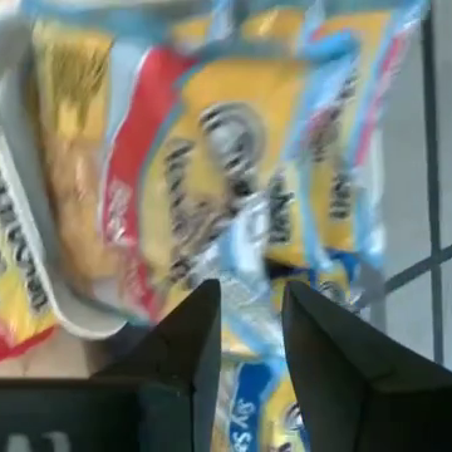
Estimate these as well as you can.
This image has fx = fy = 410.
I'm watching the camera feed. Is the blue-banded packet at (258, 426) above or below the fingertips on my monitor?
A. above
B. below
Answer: B. below
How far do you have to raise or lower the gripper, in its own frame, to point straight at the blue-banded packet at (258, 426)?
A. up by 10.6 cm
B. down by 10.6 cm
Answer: B. down by 10.6 cm
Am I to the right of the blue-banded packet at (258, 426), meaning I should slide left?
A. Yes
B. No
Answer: B. No
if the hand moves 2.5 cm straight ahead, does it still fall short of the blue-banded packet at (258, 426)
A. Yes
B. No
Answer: A. Yes
